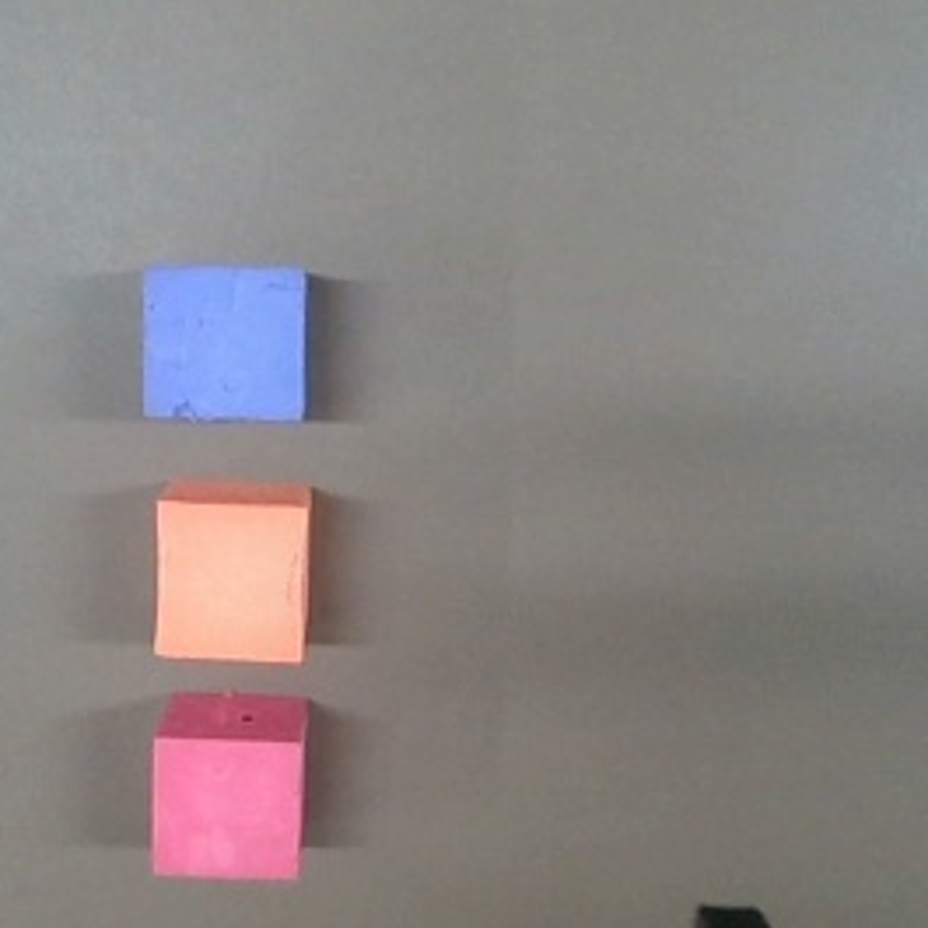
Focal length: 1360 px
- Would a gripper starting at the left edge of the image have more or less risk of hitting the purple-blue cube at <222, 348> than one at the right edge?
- More
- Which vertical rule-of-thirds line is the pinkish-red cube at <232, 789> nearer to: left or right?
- Left
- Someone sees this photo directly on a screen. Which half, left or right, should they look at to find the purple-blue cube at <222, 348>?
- Left
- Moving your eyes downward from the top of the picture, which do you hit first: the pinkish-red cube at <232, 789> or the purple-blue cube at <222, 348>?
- The purple-blue cube
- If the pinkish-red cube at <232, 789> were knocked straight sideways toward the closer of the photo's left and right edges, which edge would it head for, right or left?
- Left
